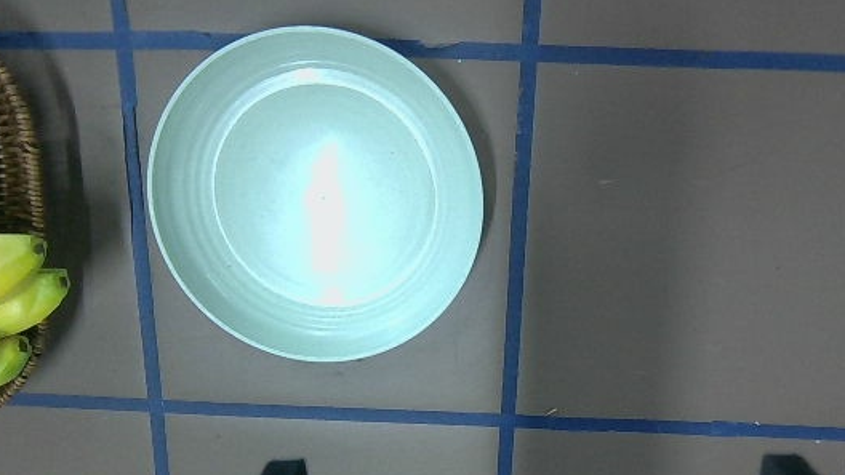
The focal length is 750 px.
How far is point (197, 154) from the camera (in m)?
0.441
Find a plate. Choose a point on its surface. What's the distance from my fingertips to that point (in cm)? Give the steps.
Where the fingertips would meet: at (532, 471), depth ≈ 15.9 cm
Plate: at (314, 187), depth ≈ 45.3 cm
Ahead = object depth - fingertip depth = 45.3 - 15.9 = 29.4 cm
Right of the fingertips ≈ -11.1 cm
Down from the fingertips ≈ -10.0 cm
Distance = √(ahead² + right² + down²) = √(29.4² + (-11.1)² + (-10.0)²) = 33.0 cm
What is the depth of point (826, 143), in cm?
44.4
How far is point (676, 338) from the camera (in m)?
0.483
